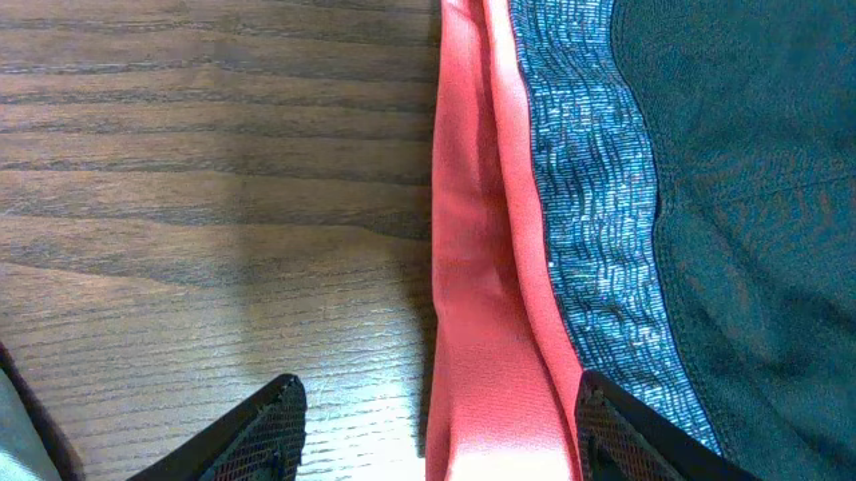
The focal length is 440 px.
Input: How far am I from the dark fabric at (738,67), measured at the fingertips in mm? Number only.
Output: 165
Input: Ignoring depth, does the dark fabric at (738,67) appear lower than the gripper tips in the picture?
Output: no
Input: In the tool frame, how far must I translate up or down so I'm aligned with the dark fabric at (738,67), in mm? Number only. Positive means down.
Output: -60
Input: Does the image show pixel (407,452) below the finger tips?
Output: yes
